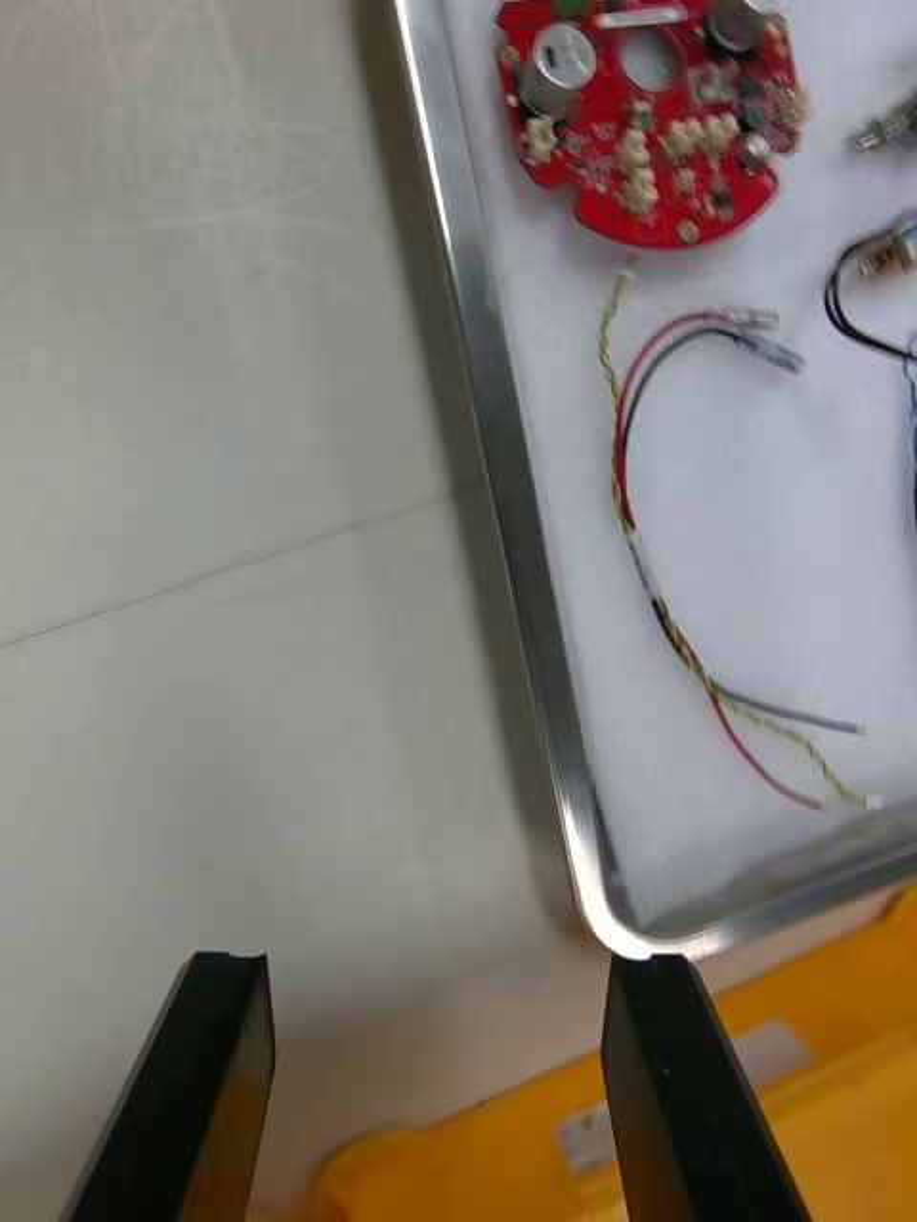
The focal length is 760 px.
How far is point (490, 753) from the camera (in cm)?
25.6
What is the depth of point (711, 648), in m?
0.27
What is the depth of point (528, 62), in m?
0.21
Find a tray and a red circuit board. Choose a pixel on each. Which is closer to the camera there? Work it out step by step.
Tray: pixel (797, 871), depth: about 28.4 cm
Red circuit board: pixel (705, 193), depth: about 22.6 cm
Comparison: 22.6 < 28.4
Closer to the camera: red circuit board
